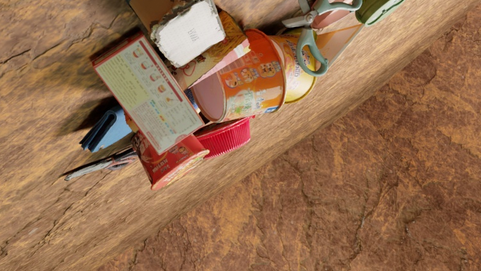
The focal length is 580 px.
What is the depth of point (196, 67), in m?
0.82
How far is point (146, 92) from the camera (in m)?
0.76
